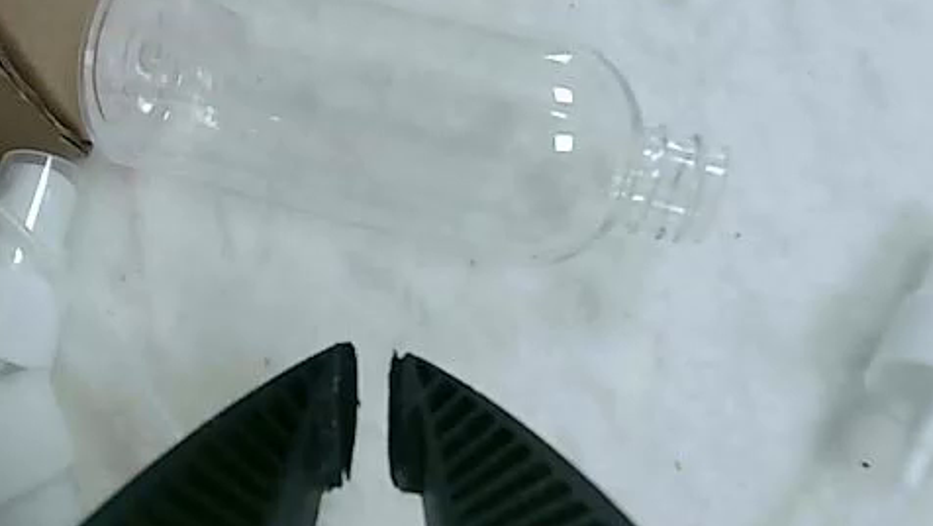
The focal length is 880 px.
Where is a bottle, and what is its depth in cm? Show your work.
Location: (232, 77)
Endpoints: (87, 44), (716, 197)
Apparent span = √((716 − 87)² + (197 − 44)²) = 647 px
Real span ≈ 13.5 cm
Depth = focal length × real span / apparent span = 880 × 13.5 / 647 = 18.4 cm
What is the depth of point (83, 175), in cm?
18.5
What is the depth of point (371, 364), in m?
0.170
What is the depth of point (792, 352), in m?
0.169
